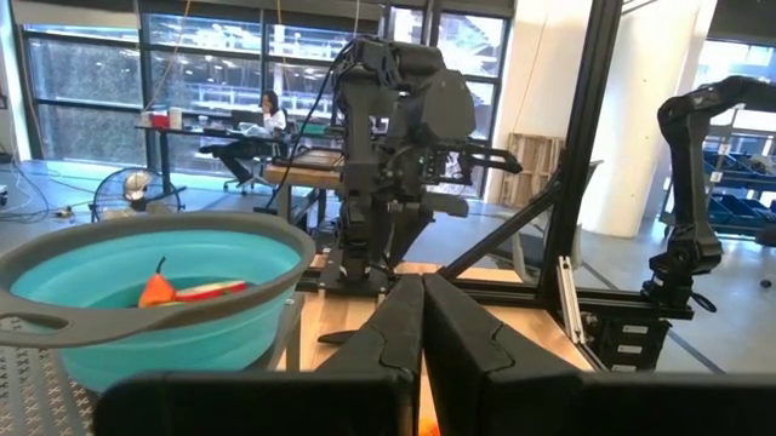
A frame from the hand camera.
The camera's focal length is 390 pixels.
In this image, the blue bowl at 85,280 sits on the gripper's left.
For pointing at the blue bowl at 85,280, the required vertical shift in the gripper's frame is down.
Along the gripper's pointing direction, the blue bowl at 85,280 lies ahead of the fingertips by 0.170 meters.
